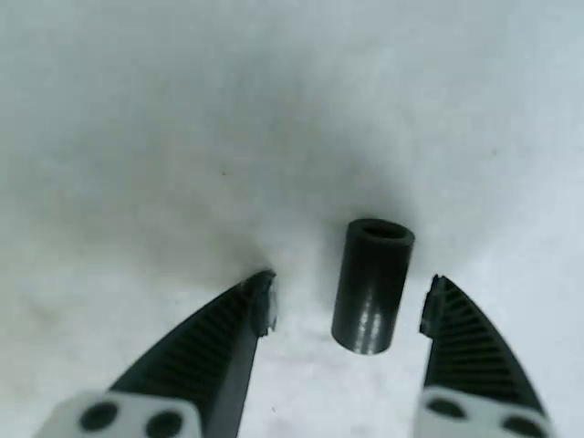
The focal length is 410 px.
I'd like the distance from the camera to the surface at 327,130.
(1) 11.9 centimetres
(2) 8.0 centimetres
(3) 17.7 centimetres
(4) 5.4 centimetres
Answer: 1
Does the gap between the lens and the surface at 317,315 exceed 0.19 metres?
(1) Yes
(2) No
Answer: 2
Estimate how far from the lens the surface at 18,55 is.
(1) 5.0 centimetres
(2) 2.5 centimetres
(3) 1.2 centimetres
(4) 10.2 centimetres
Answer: 4
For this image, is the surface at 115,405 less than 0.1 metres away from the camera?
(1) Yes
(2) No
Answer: 1
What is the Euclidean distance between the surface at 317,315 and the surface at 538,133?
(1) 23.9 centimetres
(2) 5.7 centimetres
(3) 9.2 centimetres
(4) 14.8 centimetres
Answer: 3
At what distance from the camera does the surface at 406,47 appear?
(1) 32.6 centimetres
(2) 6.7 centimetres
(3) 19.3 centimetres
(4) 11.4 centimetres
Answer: 4
